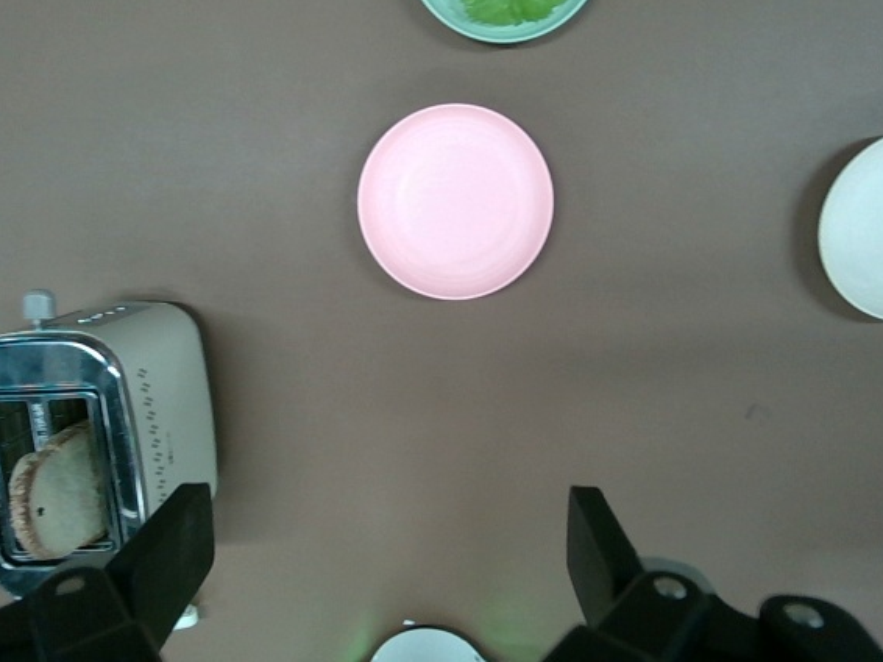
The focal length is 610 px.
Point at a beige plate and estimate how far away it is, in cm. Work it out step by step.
Position in the image: (875, 225)
Edge pixels: (869, 145), (869, 314)
Apparent size = 314 - 145 = 169 px
Physical size ≈ 16.7 cm
Depth = focal length * physical size / apparent size = 610 * 16.7 / 169 = 60.3 cm
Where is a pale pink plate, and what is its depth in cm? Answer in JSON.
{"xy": [454, 200], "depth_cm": 63.6}
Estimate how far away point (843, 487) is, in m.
0.67
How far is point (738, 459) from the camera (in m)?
0.67
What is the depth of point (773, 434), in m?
0.66
